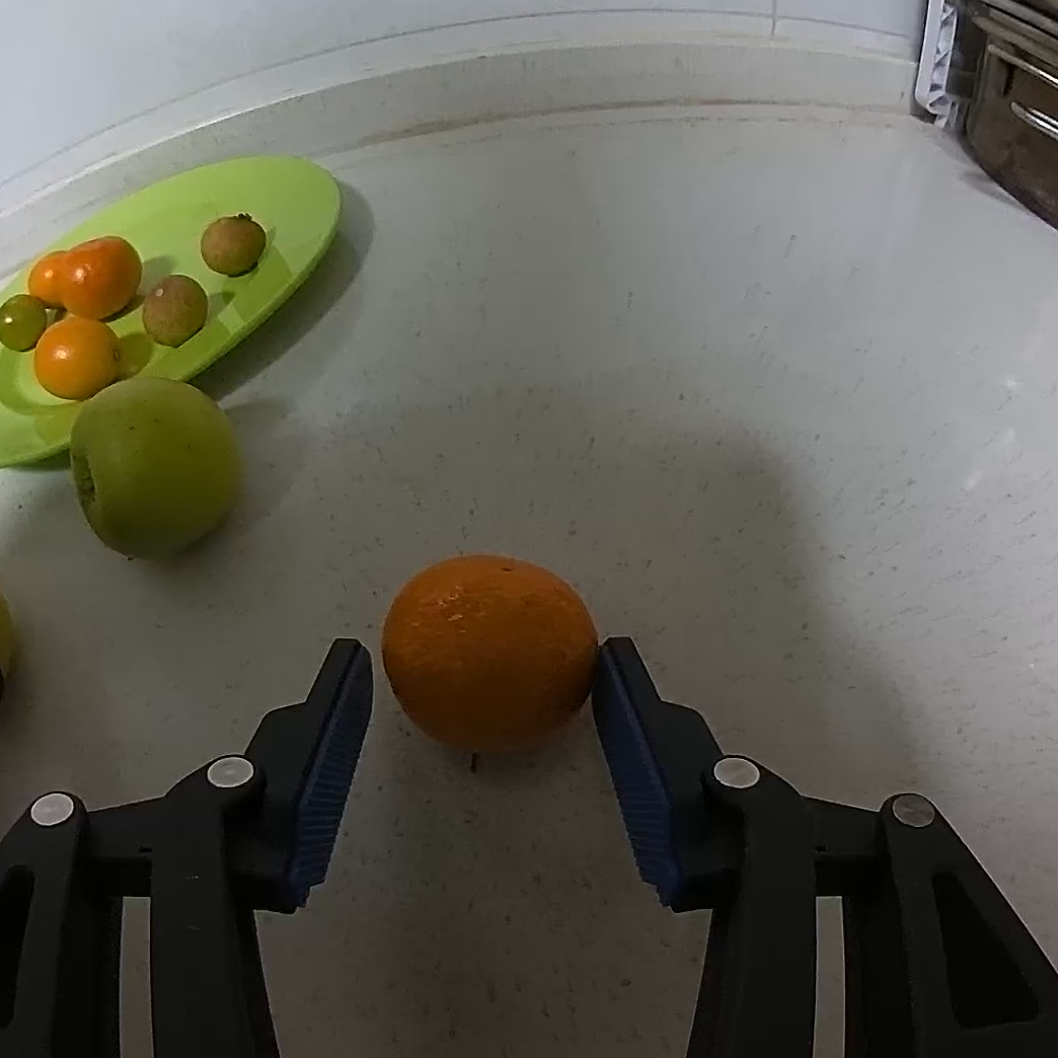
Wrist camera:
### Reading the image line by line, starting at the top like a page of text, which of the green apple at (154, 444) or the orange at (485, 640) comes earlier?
The green apple

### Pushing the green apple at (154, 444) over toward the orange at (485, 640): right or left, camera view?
Right

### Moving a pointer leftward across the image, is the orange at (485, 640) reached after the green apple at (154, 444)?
No

